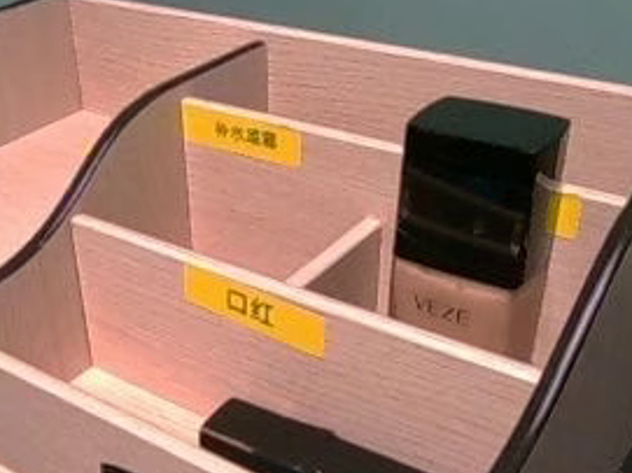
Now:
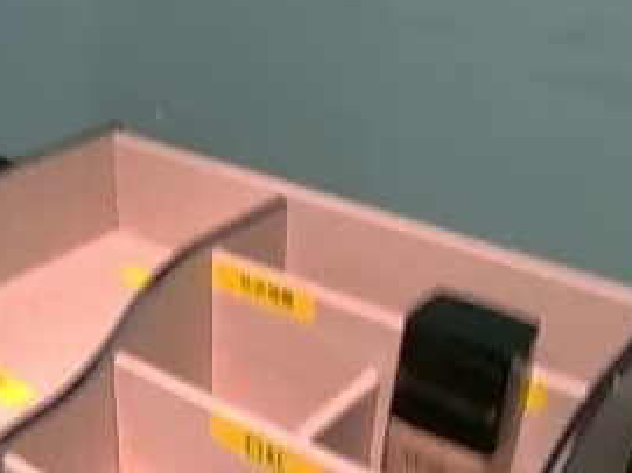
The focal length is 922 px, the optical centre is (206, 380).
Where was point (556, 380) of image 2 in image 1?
[590, 197]
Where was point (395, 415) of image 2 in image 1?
[401, 256]
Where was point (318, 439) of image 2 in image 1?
[313, 286]
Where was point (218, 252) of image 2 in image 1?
[188, 101]
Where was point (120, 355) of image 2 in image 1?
[78, 215]
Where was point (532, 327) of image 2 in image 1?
[561, 120]
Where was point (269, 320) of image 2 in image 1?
[250, 169]
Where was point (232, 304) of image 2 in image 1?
[207, 156]
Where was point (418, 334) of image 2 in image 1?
[422, 138]
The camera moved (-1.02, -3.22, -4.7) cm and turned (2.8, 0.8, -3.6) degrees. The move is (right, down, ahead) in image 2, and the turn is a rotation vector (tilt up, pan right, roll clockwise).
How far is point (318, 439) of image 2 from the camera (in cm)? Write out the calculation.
Same point in image 1: (313, 286)
Lens distortion: small
Corrected for the turn = (313, 286) rotated by (-2.8, -0.8, 3.6) degrees = (304, 338)
Parallax in y = 338 - 439 = -101 px
Pixels from centre = 338 - 380 = -42 px
Depth = (focal length * move down - pixels from centre * move ahead) / parallax = (922 * (-3.22) - (-42) * (-4.7)) / (-101) = (-2968.84 - 197.4) / (-101) = -3166.24 / (-101) = 31.3 cm
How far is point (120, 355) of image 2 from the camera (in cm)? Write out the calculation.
Same point in image 1: (78, 215)
Lens distortion: small
Corrected for the turn = (78, 215) rotated by (-2.8, -0.8, 3.6) degrees = (75, 253)
Parallax in y = 253 - 355 = -102 px
Pixels from centre = 253 - 380 = -127 px
Depth = (focal length * move down - pixels from centre * move ahead) / parallax = (922 * (-3.22) - (-127) * (-4.7)) / (-102) = (-2968.84 - 596.9) / (-102) = -3565.74 / (-102) = 35.0 cm
